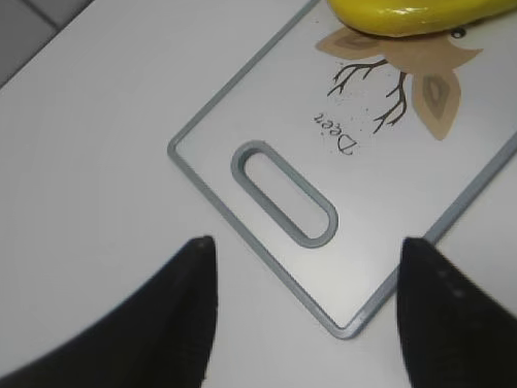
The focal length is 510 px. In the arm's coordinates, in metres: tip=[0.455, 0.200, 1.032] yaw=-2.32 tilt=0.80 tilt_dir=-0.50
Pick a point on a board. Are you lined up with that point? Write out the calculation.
Board: at (480, 167)
Spot straight below the gripper: (391, 336)
Offset right in the picture ≈ 0.072 m
Offset up in the picture ≈ 0.116 m
Picture right, in the arm's axes = (cos(yaw), sin(yaw)) = (cos(-2.32), sin(-2.32)) = (-0.681, -0.732)
Picture up, in the arm's axes = (-sin(yaw), cos(yaw)) = (0.732, -0.681)
Move = offset right × picture right + offset up × picture up = 0.072 × (-0.681, -0.732) + 0.116 × (0.732, -0.681) = (0.036, -0.132) m
Goal = tip + move = (0.455, 0.200) + (0.036, -0.132) = (0.491, 0.068) m
Length of the move = √(0.036² + (-0.132)²) = 0.137 m
Lined up (within 0.02 m)? 0.137 ≥ 0.02, so no
